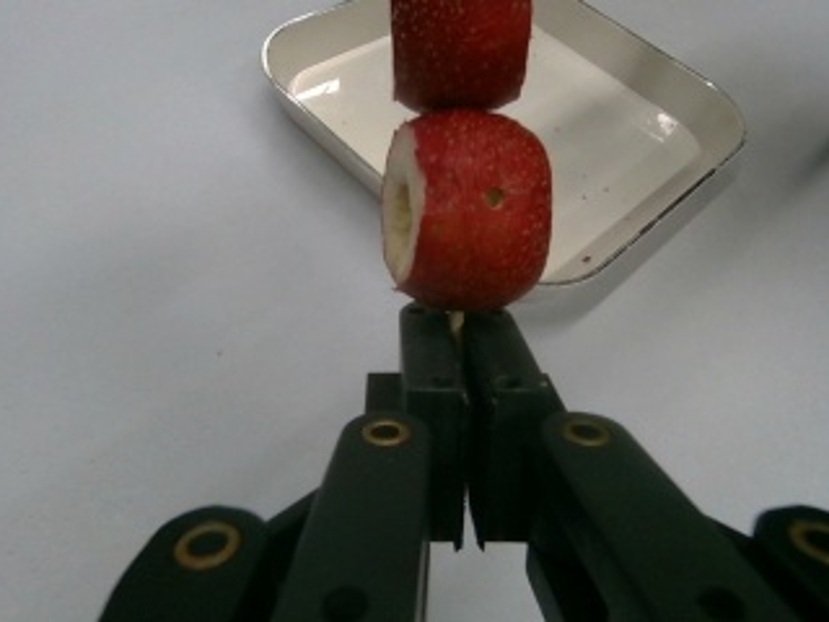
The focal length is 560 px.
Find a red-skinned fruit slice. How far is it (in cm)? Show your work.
Pixel: (465, 195)
Endpoints: (466, 110), (466, 309)
Apparent span = 309 − 110 = 199 px
Physical span ≈ 3.0 cm
Depth = focal length × physical span ÷ apparent span = 560 × 3.0 ÷ 199 = 8.4 cm
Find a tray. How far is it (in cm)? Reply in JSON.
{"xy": [635, 123], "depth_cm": 23.6}
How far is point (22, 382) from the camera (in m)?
0.146
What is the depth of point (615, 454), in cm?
6.6
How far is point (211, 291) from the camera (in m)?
0.169
